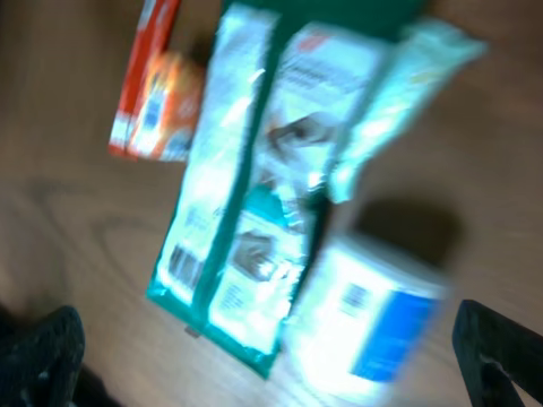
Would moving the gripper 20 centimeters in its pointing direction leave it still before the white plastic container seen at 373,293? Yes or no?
No.
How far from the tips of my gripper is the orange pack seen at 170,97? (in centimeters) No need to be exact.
Estimated at 22 centimeters.
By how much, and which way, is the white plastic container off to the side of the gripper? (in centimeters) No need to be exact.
I'd say 6 centimeters right.
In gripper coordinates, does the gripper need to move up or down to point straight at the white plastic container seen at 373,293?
Go down.
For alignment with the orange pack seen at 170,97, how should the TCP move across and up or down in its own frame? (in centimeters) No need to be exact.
Move 7 centimeters left and 3 centimeters up.
